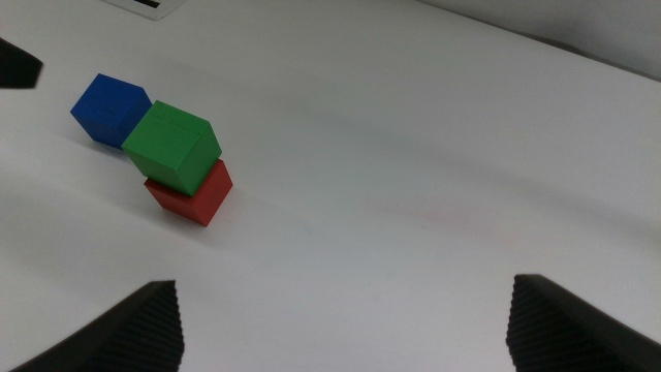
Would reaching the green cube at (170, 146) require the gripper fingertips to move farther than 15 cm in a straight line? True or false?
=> True
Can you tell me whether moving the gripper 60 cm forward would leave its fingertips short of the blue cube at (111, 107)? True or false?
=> False
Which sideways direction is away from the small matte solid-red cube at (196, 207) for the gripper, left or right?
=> Right
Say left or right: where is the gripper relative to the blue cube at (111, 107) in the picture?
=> Right
